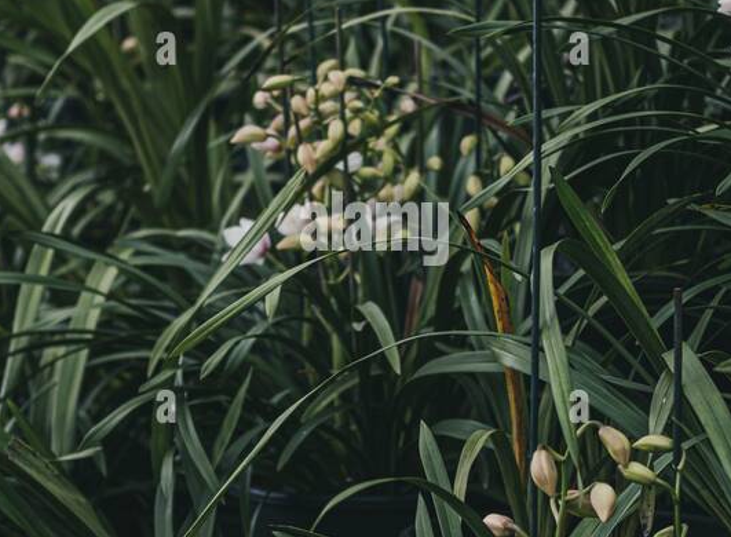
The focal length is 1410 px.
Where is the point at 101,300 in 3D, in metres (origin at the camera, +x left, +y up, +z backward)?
(0.34, -0.04, -1.84)

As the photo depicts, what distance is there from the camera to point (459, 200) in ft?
6.03

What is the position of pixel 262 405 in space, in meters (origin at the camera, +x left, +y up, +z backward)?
(0.13, -0.17, -1.74)

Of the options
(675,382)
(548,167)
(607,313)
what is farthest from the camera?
(607,313)

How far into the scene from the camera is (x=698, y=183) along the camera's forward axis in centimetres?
165

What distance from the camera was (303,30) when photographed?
7.75ft

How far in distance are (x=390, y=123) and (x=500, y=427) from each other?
38 centimetres

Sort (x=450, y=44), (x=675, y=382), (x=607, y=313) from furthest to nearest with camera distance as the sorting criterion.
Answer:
(x=450, y=44) > (x=607, y=313) > (x=675, y=382)

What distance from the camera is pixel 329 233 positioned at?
1.52 m

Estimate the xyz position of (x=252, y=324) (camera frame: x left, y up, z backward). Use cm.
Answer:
(14, -7, -171)

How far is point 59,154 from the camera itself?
268cm

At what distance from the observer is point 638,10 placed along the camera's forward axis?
6.12 feet

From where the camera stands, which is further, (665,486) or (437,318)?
(437,318)

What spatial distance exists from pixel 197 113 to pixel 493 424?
0.78m

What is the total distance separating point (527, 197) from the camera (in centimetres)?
161

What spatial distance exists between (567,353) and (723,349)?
1.34 feet

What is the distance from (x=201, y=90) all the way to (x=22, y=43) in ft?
1.08

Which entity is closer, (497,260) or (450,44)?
(497,260)

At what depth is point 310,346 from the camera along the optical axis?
67.6 inches

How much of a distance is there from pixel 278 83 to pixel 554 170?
1.60 feet

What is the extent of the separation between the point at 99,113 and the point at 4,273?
768 mm

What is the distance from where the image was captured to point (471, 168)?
6.07 ft
